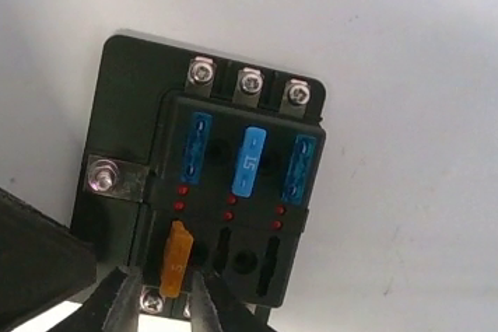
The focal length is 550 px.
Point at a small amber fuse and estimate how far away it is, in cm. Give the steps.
Location: (178, 245)
Edge pixels: (165, 297), (183, 225)
Size in pixels = √((183 - 165)² + (297 - 225)²) = 74 px
Real size ≈ 2.4 cm
Distance = focal length · real size / size in pixels = 550 · 2.4 / 74 = 17.8 cm
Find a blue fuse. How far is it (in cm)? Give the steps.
Location: (252, 143)
Edge pixels: (239, 196), (256, 128)
Size in pixels = √((256 - 239)² + (196 - 128)²) = 70 px
Real size ≈ 2.0 cm
Distance = focal length · real size / size in pixels = 550 · 2.0 / 70 = 15.7 cm
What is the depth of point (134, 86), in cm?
16.7
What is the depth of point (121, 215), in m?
0.18
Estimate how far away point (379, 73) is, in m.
0.17
